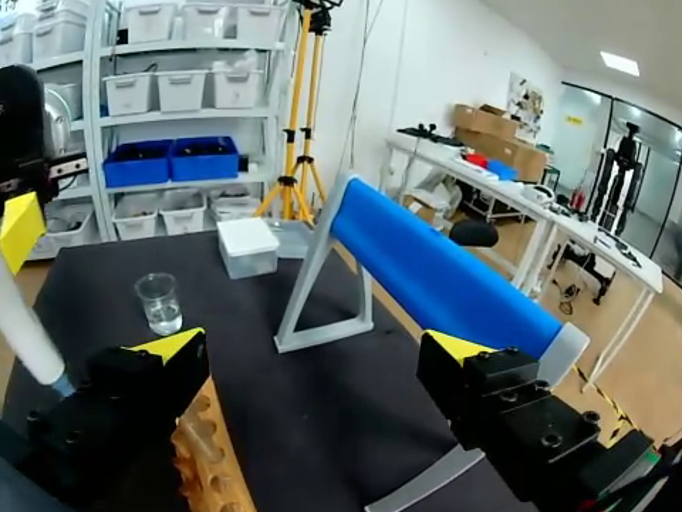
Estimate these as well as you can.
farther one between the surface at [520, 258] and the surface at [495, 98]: The surface at [495, 98].
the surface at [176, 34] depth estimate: 4.0 feet.
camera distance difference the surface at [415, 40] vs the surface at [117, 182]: 3.1 feet.
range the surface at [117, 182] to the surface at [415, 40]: 9.3 feet.
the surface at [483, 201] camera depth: 9.8 feet.
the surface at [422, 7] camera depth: 7.0 feet.
